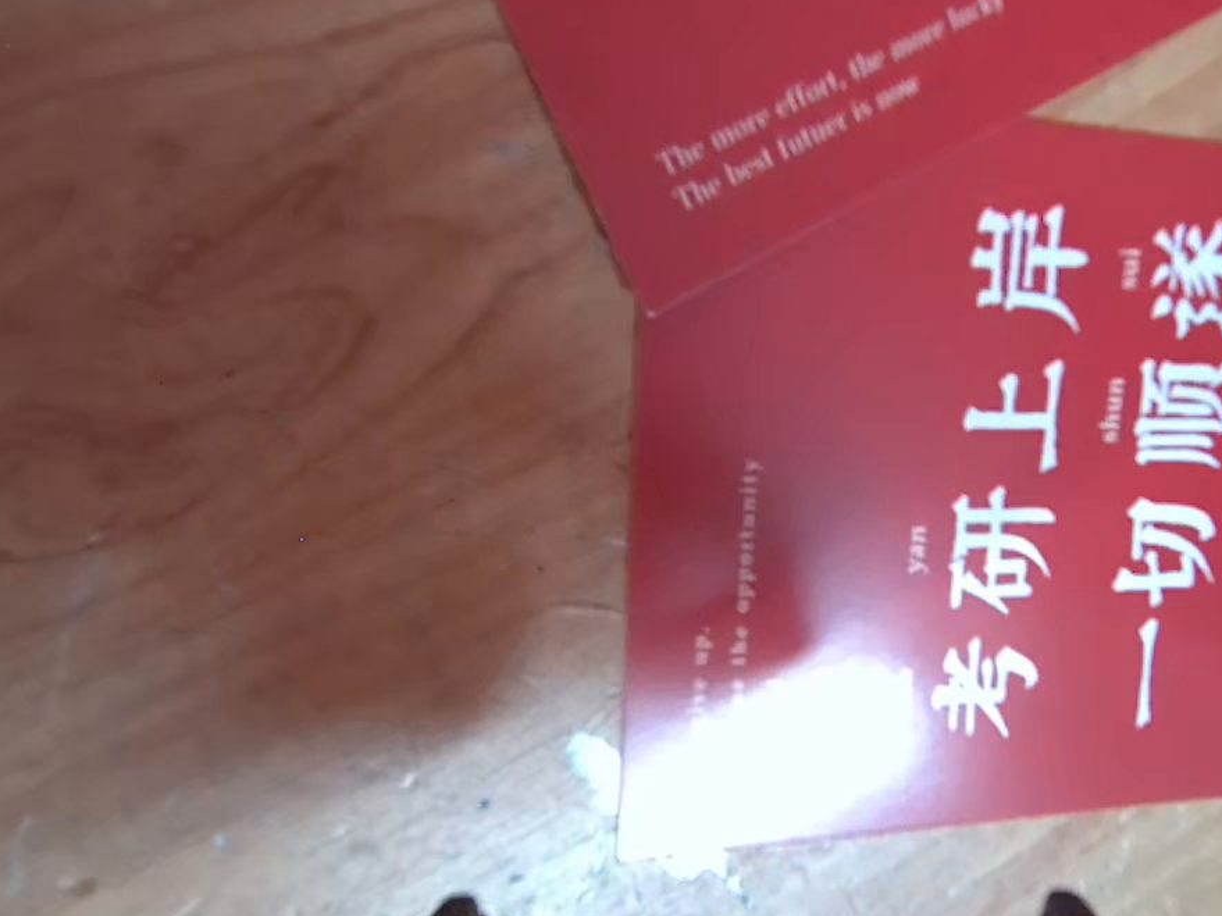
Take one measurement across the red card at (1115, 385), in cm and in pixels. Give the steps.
True size ≈ 9.3 cm
Endpoints: (1100, 806), (1125, 135)
Size in pixels = √((1125 − 1100)² + (806 − 135)²) = 671 px
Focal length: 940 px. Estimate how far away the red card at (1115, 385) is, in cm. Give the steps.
Depth = focal length × true size / size in pixels = 940 × 9.3 / 671 = 13.0 cm
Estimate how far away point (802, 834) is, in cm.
13.0
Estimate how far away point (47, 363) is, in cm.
9.7
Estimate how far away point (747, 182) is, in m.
0.112
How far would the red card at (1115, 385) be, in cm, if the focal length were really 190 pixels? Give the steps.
Depth = focal length × true size / size in pixels = 190 × 9.3 / 671 = 2.6 cm
